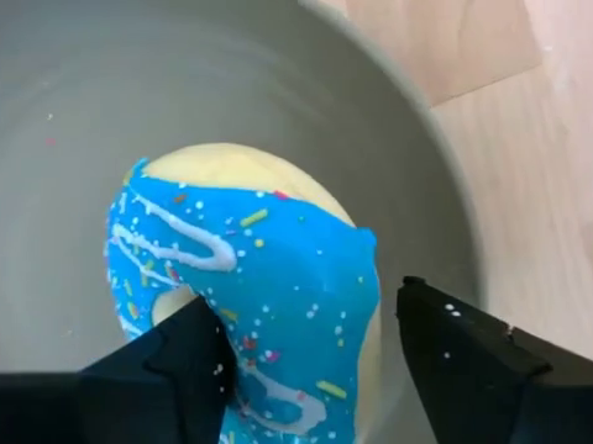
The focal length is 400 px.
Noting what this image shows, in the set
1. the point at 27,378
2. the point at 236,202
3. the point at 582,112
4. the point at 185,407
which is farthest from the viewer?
the point at 582,112

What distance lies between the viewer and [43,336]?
5.52 inches

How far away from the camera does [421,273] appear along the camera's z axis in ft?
0.43

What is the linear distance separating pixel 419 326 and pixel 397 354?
38mm

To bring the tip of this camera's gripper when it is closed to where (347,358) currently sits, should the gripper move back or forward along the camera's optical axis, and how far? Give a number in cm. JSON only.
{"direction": "back", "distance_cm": 2.7}

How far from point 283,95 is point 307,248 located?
0.209ft

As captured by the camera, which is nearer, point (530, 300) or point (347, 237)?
point (347, 237)

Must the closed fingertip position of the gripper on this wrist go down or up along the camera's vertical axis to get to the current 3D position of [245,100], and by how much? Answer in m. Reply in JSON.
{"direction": "up", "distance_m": 0.057}

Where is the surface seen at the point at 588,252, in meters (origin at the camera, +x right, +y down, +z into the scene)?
(0.092, 0.010, 0.129)

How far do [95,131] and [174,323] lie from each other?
82 mm

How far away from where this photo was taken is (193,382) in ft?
0.21

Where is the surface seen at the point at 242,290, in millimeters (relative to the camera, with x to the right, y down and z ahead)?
(-11, 14, 81)

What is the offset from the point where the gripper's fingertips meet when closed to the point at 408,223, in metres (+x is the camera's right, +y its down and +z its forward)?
(0.030, -0.018, 0.020)

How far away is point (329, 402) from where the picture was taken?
8.5cm

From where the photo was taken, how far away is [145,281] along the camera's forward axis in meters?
0.09

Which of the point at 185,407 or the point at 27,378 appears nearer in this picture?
the point at 27,378

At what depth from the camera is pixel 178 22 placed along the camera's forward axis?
0.12 m

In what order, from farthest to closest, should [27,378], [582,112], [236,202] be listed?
[582,112], [236,202], [27,378]

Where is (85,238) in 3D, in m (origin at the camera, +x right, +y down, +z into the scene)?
(-0.072, 0.006, 0.134)

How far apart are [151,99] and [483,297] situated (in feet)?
0.41

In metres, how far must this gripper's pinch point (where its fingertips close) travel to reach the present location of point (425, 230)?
0.04

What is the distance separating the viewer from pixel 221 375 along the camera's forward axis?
0.08m

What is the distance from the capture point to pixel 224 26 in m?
0.12

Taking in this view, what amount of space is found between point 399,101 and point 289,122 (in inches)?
1.35

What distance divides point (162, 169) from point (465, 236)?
94mm

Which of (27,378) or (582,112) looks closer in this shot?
(27,378)

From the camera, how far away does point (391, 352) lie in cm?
12.6
